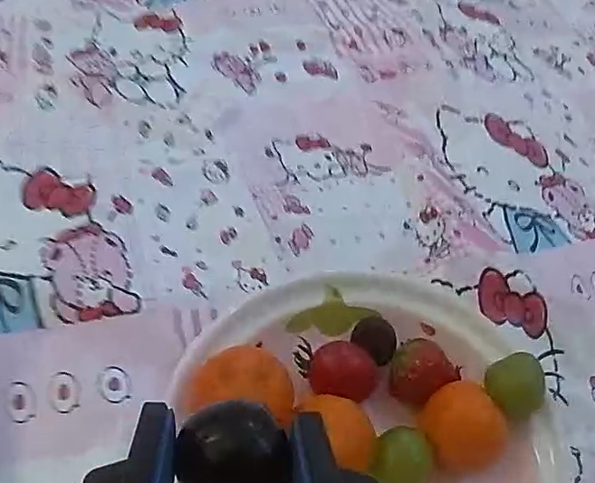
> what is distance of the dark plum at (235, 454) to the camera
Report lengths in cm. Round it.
11 centimetres
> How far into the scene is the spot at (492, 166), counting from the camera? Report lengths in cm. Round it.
38 centimetres
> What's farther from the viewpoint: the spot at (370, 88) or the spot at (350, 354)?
the spot at (370, 88)
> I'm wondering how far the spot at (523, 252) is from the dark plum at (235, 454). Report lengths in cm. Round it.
27 centimetres
